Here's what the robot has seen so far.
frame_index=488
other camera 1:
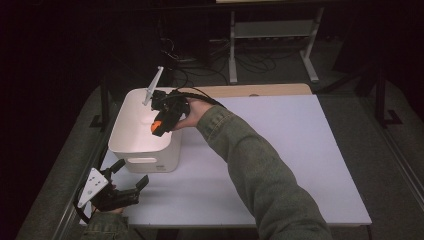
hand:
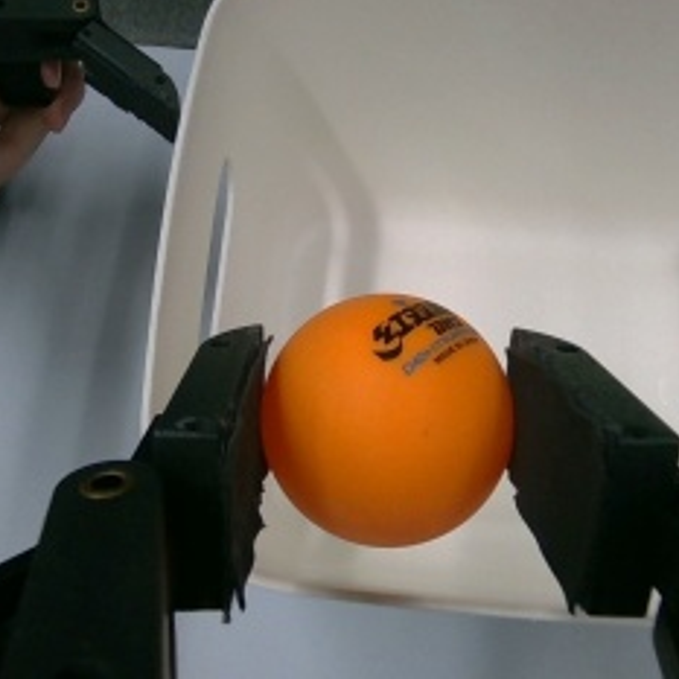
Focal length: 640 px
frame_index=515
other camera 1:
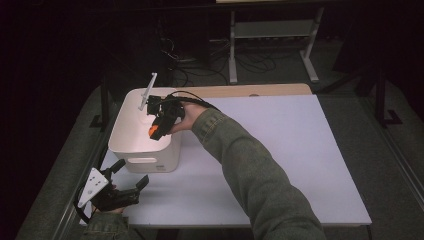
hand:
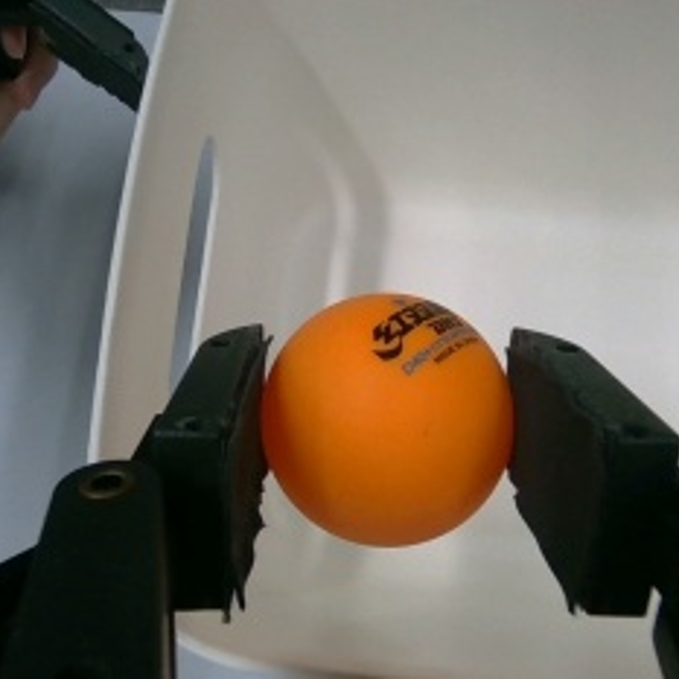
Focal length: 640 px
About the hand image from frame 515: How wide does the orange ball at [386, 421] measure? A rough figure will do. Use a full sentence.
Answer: The real width of the orange ball at [386, 421] is roughly 32 millimeters.
